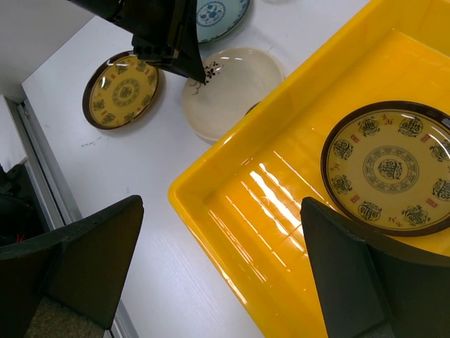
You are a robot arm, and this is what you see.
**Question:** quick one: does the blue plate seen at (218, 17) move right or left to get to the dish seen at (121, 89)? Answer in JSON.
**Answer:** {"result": "left"}

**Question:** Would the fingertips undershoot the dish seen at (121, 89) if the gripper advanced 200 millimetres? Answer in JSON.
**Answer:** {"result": true}

